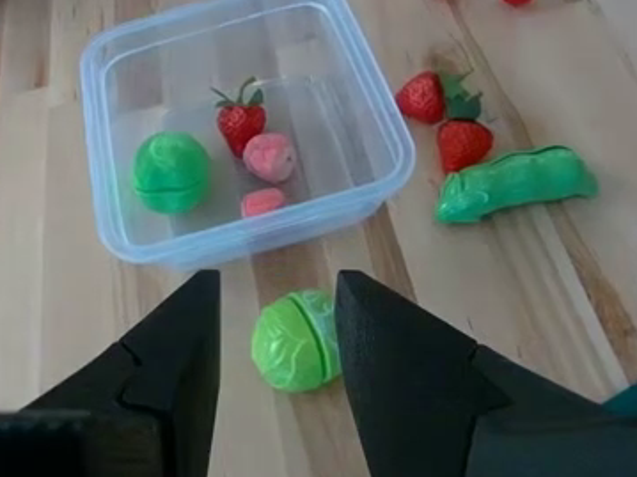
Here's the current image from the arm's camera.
- In the horizontal range covered by the tupperware and the pea pod, is the tupperware at the left or right end?
- left
- Which of the two gets the smaller horizontal pixel coordinate, the pea pod or the green ball?
- the green ball
- If I'm setting the green ball down, will it need more room than the tupperware?
- no
- Would the green ball fit inside a box that only just holds the tupperware?
- yes
- To crop the green ball out of the photo while keeping the tupperware, which edge should you trim from: top or bottom?
- bottom
